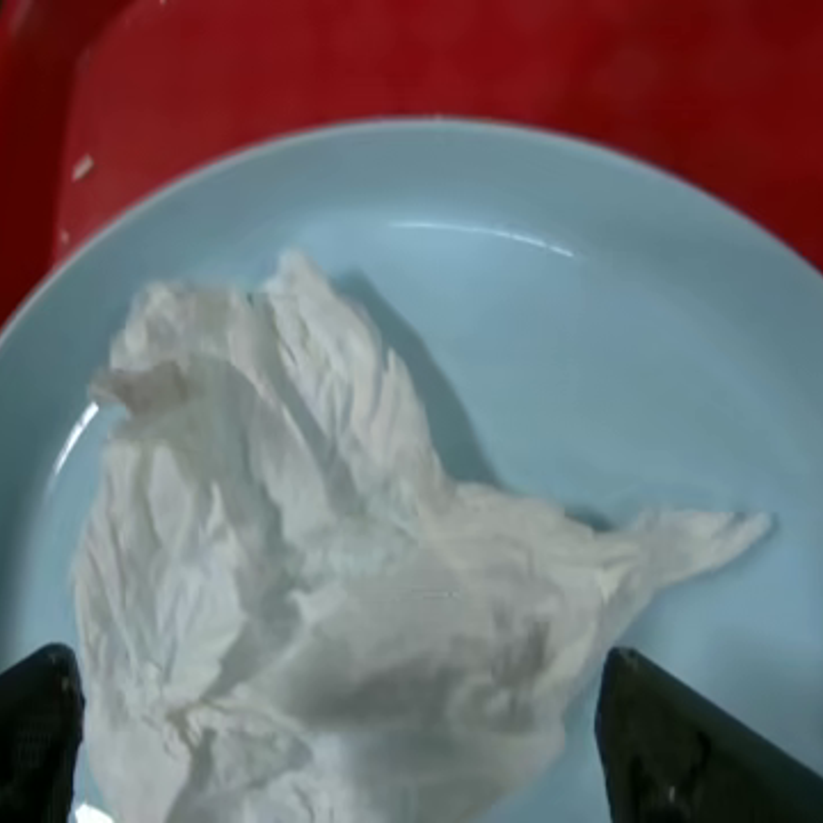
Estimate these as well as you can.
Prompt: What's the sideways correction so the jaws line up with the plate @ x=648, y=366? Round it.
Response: 5 centimetres right

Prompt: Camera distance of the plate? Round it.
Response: roughly 13 centimetres

